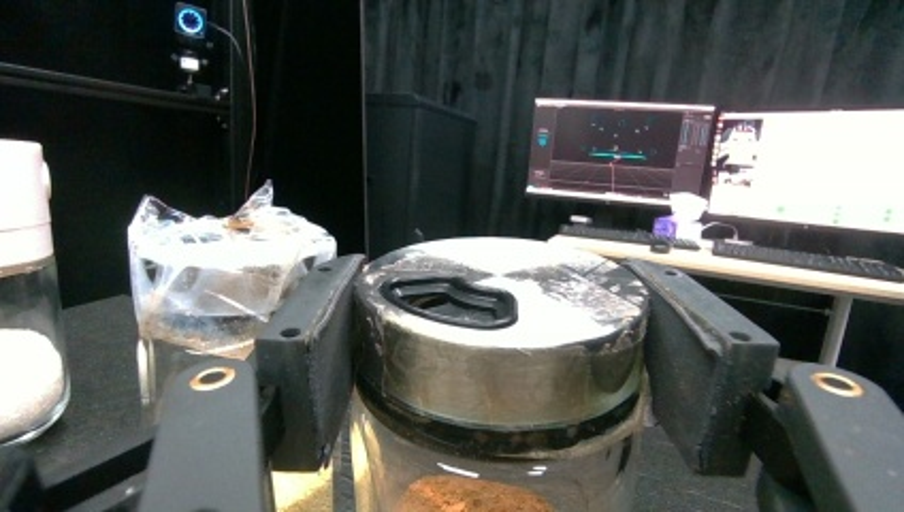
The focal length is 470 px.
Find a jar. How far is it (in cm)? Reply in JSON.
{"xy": [499, 400], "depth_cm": 6.9}
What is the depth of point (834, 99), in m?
1.572
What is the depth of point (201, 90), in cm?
128.1
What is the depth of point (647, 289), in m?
0.087
